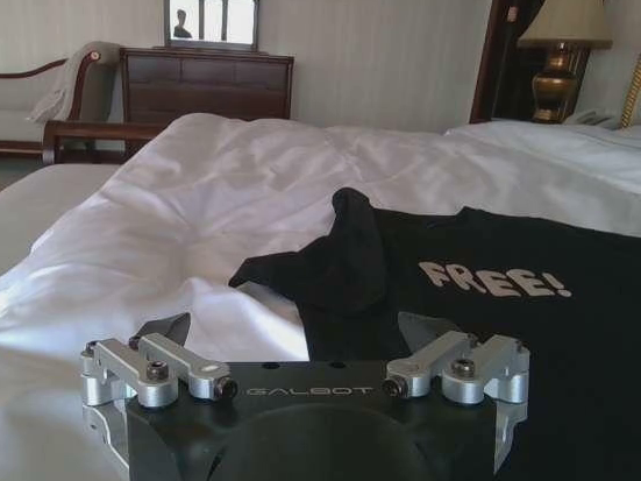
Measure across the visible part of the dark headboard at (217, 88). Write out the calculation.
Actual span ≈ 112.6 cm
Edge pixels: (124, 86), (290, 90)
Apparent span = √((290 - 124)² + (90 - 86)²) = 166 px
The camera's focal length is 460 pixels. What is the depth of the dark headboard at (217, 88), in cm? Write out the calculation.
Depth = focal length · actual span / apparent span = 460 · 112.6 / 166 = 312.0 cm
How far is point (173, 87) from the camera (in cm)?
309.5
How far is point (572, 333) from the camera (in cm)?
42.4
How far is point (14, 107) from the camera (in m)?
3.373
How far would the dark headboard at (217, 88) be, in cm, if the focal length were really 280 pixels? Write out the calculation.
Depth = focal length · actual span / apparent span = 280 · 112.6 / 166 = 189.9 cm
